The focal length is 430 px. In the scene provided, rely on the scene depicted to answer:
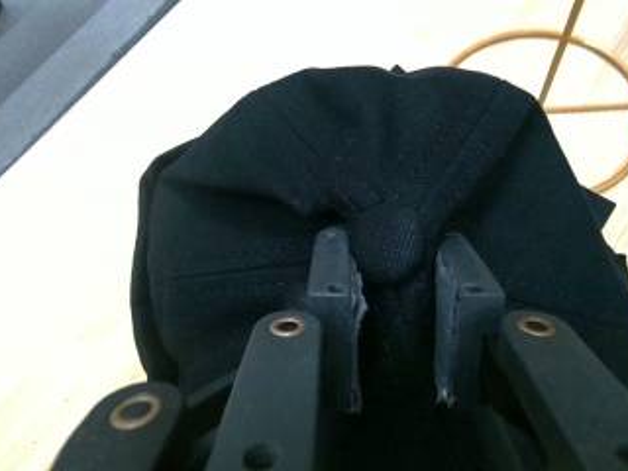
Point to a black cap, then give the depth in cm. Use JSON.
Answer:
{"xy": [389, 195], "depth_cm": 10.3}

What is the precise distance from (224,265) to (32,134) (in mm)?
1429

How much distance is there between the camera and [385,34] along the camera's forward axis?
1.225 ft

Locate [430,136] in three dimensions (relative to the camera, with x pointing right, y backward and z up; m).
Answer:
(0.031, -0.111, 0.026)

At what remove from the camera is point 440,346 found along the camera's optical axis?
88 millimetres

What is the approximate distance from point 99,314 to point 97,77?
1211 mm

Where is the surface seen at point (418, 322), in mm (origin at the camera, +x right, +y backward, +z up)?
(23, -92, -19)

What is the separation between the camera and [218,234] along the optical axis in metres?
0.12

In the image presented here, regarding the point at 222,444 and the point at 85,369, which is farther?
the point at 85,369

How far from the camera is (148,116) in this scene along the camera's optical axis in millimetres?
398

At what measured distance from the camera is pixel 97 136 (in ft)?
1.32

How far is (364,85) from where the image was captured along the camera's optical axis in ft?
0.41

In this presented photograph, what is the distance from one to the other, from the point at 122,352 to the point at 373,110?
0.927ft

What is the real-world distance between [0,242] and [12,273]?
0.115ft

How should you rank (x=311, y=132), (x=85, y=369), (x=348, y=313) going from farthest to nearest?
1. (x=85, y=369)
2. (x=311, y=132)
3. (x=348, y=313)

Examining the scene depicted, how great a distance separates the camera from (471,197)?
0.11 m

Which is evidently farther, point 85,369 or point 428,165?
point 85,369

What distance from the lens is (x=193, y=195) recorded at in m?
0.14
